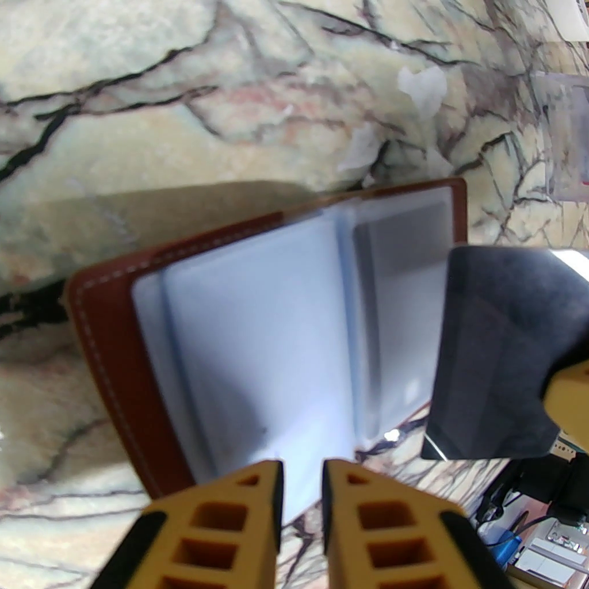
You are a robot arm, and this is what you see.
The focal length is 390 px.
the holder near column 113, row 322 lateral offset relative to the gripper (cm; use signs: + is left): 3.2
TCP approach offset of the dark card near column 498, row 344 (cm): 1.4
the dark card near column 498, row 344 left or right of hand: right
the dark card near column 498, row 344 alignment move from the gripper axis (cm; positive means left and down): -6.0, -2.4
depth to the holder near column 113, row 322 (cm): 6.7
